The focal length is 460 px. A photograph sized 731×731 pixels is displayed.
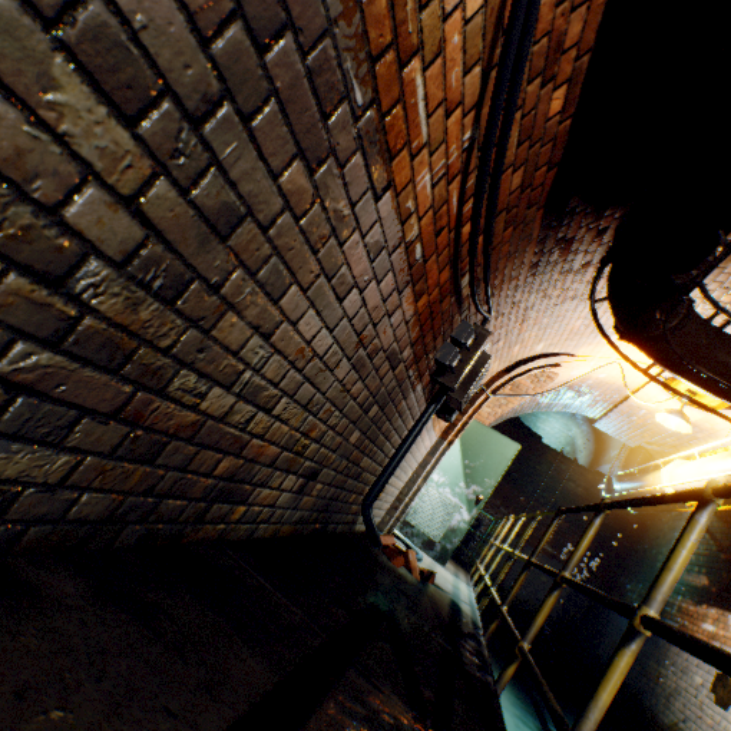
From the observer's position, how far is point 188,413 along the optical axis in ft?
4.11

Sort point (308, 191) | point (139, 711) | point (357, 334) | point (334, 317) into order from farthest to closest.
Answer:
point (357, 334)
point (334, 317)
point (308, 191)
point (139, 711)

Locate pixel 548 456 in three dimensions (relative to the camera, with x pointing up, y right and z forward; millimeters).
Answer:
(-2675, 5315, 13221)

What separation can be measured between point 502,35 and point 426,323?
1371 mm

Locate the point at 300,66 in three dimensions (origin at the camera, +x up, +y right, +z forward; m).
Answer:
(0.60, -0.13, 0.95)

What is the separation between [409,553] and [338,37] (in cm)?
419

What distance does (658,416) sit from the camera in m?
6.05

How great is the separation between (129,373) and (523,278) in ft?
10.4

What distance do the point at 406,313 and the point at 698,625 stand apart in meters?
8.10

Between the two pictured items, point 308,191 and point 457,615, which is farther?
point 457,615

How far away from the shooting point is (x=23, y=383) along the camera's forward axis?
2.68ft

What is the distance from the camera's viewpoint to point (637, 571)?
10300 millimetres

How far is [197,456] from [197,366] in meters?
0.36

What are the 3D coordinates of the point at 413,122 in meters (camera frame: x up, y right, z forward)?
(0.72, 0.14, 1.39)

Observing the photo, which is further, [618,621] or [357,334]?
[618,621]

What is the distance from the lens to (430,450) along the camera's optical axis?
215 inches

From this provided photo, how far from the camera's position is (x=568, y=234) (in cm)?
330

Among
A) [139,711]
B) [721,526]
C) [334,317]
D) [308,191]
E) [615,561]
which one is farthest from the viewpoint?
[615,561]

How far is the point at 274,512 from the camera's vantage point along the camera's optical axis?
7.30 feet

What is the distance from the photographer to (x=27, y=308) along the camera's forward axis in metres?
0.76

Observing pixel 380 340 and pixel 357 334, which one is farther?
pixel 380 340

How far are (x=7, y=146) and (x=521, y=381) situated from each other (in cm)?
735

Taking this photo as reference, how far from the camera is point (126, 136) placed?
75cm
